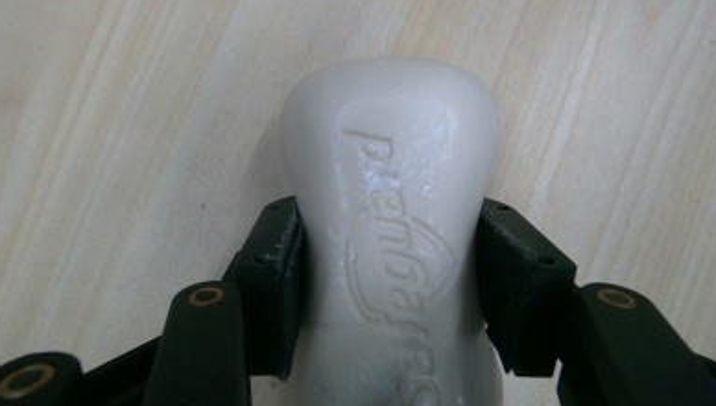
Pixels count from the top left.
Question: Is it the spot at column 622, row 310 or the table at column 98, row 120 that's closer to the camera?
Answer: spot at column 622, row 310

Question: Distance to the spot at column 50, row 298 exceeds distance to the spot at column 310, row 255 by how much? In millimeters, please.
Answer: 35

Question: Which object lies further away from the lens, the spot at column 323, row 270 or the spot at column 665, row 226?
Answer: spot at column 665, row 226

Question: I'd like the distance from the camera to the spot at column 322, row 144. In millimeters, please.
Answer: 77

Question: What depth does the camera see the spot at column 489, row 141 at? In millimeters, please.
Answer: 84

Question: Tell me the distance between the spot at column 489, row 141 and the table at column 98, row 120. In millimeters, please.
Answer: 112

